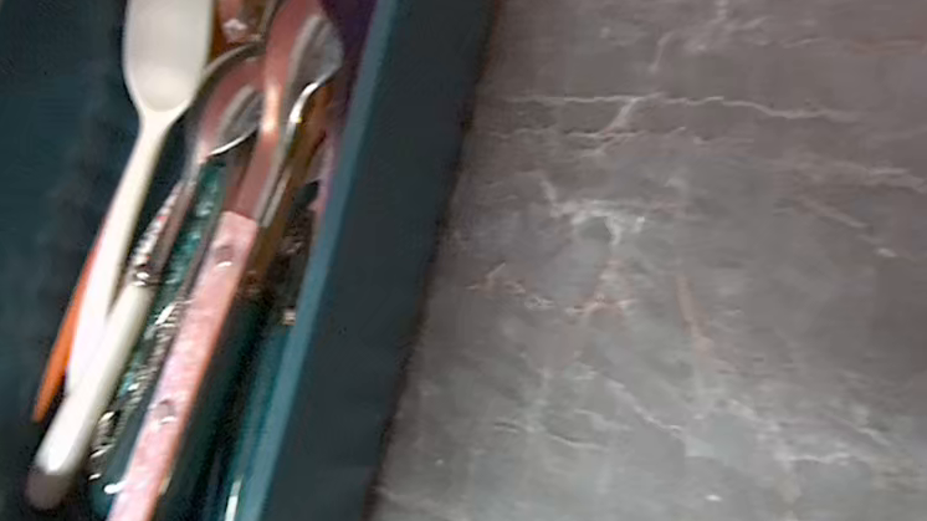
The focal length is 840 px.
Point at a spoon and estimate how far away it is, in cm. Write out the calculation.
Pixel: (230, 91)
Edges: (42, 509), (255, 51)
Apparent span = √((255 − 42)² + (509 − 51)²) = 505 px
Physical span ≈ 16.2 cm
Depth = focal length × physical span / apparent span = 840 × 16.2 / 505 = 26.9 cm
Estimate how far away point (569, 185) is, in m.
0.240
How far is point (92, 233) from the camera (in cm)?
31.9
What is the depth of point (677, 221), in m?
0.223
